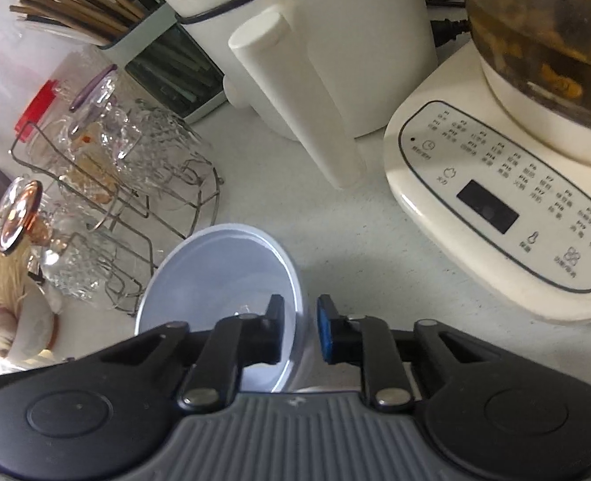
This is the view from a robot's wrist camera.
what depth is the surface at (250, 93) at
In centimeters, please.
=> Approx. 21.9 cm
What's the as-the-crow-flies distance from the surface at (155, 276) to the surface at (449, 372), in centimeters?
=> Approx. 16.0 cm
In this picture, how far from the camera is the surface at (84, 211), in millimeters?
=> Approx. 201 mm
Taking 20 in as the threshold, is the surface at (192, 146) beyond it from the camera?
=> No
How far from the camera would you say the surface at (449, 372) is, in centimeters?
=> Approx. 6.2 cm
